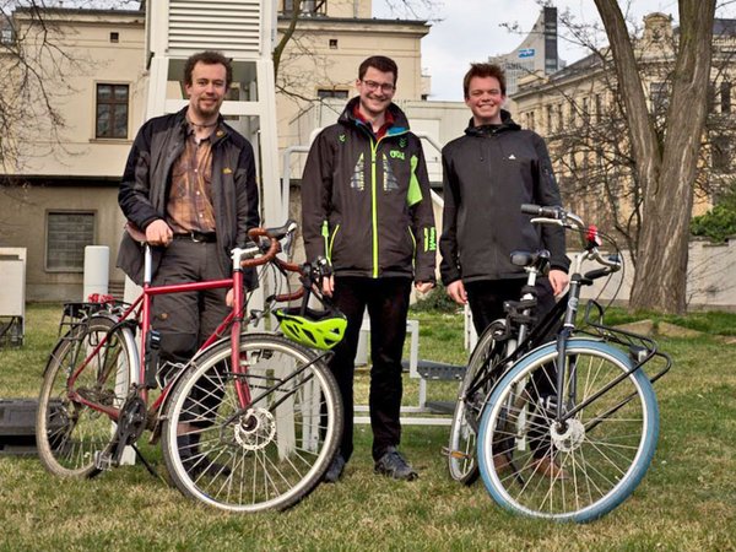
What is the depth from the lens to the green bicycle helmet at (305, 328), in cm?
499.6
